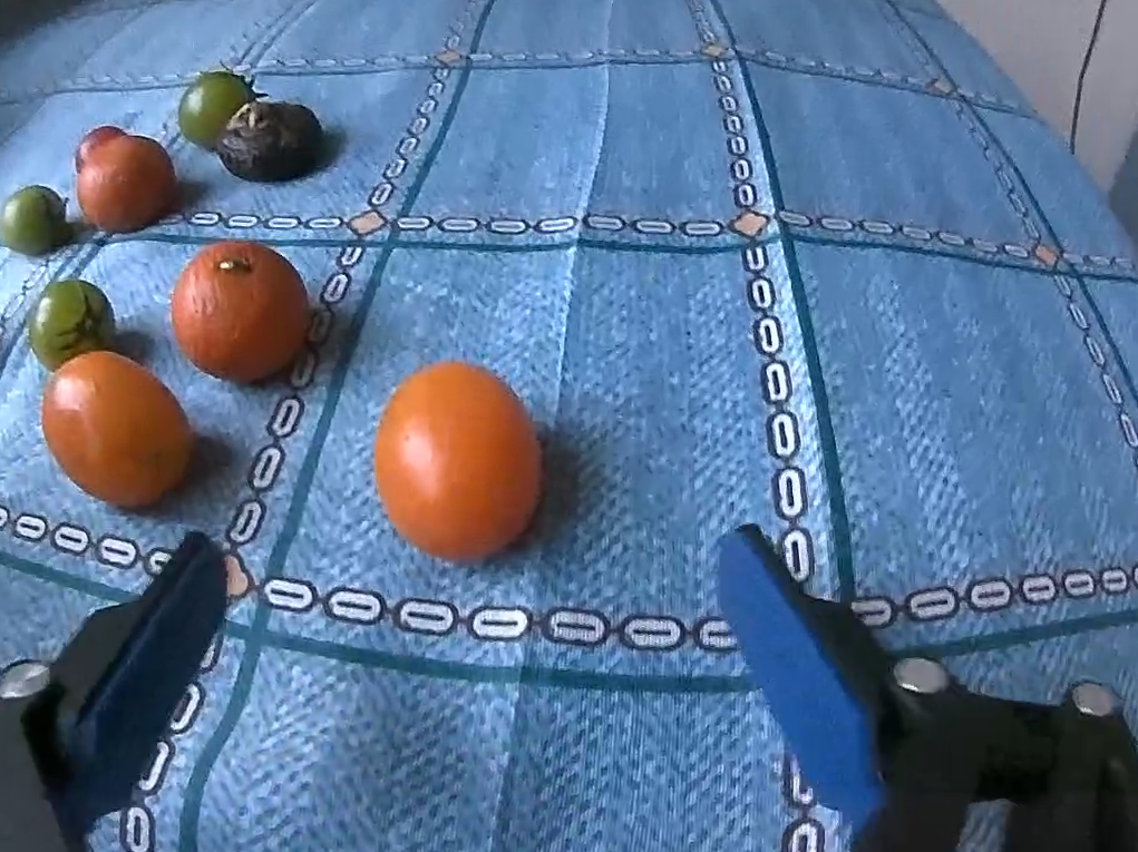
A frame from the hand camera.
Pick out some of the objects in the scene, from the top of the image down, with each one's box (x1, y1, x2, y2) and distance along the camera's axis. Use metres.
- green round fruit: [178, 70, 256, 148], 0.255 m
- orange oval fruit: [76, 135, 176, 233], 0.222 m
- orange oval fruit: [171, 242, 310, 384], 0.167 m
- green round fruit: [29, 280, 116, 371], 0.176 m
- orange oval fruit: [40, 351, 194, 510], 0.142 m
- orange oval fruit: [373, 362, 542, 562], 0.131 m

